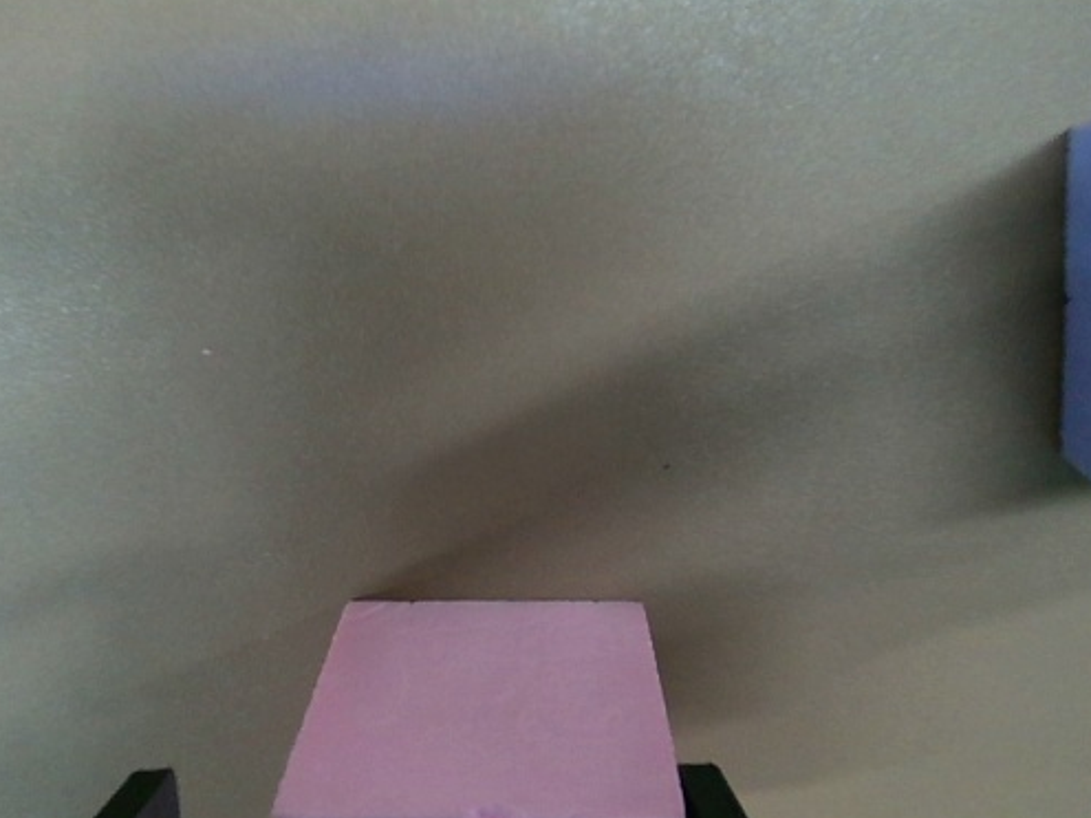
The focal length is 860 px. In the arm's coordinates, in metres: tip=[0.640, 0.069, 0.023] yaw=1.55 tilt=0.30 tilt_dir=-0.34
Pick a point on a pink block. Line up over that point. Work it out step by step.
Pink block: pixel (481, 786)
Spot straight below the gripper: (429, 777)
Gap right in the image ≈ 0.013 m
Gap up in the image ≈ 0.025 m
Image right, in the arm's axes = (cos(yaw), sin(yaw)) = (cos(1.55), sin(1.55)) = (0.021, 1.000)
Image up, in the arm's axes = (-sin(yaw), cos(yaw)) = (-1.000, 0.021)
Move = gap right × image right + gap up × image up = 0.013 × (0.021, 1.000) + 0.025 × (-1.000, 0.021) = (-0.025, 0.014) m
Target = tip + move = (0.640, 0.069) + (-0.025, 0.014) = (0.615, 0.083) m
Distance to move = √((-0.025)² + 0.014²) = 0.029 m
Lined up before moving (within 0.02 m)? 0.029 ≥ 0.02, so no
